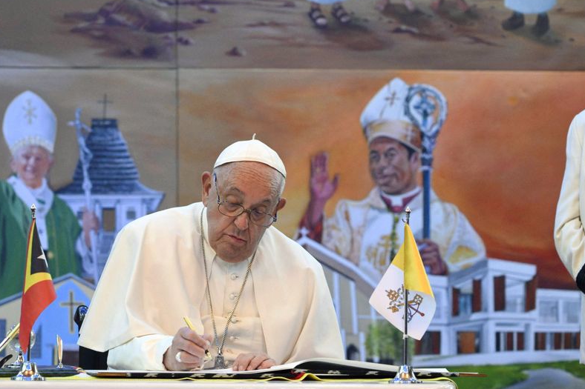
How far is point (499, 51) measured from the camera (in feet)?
40.4

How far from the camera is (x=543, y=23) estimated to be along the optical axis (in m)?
12.3

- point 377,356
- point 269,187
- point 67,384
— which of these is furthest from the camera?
point 377,356

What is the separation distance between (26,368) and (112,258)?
188 centimetres

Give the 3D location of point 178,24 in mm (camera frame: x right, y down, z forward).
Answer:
(-646, -969, 12168)

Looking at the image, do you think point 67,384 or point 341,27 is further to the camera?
point 341,27

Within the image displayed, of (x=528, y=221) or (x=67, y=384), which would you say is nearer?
(x=67, y=384)

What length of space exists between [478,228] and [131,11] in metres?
2.33

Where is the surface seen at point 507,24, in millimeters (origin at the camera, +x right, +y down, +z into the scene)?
(1237, -978, 12298)

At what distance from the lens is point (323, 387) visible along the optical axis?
515 cm

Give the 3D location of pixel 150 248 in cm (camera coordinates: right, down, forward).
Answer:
(-47, 18, 713)

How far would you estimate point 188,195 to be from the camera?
12150mm

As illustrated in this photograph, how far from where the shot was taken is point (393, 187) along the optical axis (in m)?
12.3

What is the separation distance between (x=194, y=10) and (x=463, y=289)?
7.26ft

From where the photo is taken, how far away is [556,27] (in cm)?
1231

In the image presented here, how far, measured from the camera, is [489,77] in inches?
485

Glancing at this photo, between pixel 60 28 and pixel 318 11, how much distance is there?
4.82 feet

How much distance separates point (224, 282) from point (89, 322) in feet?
1.59

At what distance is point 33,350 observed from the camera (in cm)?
1191

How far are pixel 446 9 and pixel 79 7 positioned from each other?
2.10 meters

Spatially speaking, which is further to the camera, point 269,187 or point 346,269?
point 346,269

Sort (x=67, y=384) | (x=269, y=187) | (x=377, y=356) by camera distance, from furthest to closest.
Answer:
(x=377, y=356) → (x=269, y=187) → (x=67, y=384)

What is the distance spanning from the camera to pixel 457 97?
1231 centimetres
